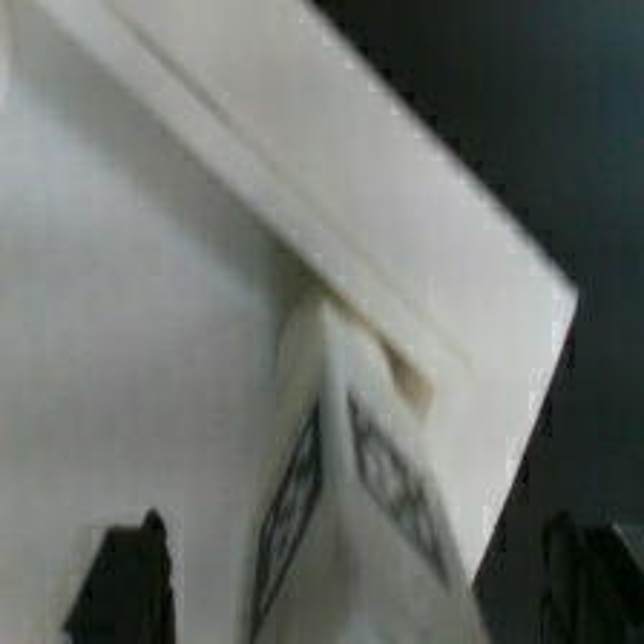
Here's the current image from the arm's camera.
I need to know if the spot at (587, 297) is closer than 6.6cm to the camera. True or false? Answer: False.
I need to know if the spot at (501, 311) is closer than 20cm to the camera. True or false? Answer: True.
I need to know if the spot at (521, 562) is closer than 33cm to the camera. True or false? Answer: True.
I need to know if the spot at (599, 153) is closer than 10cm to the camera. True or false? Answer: False.
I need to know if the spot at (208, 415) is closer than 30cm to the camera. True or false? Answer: True.
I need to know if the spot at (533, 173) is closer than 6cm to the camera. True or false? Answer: False.
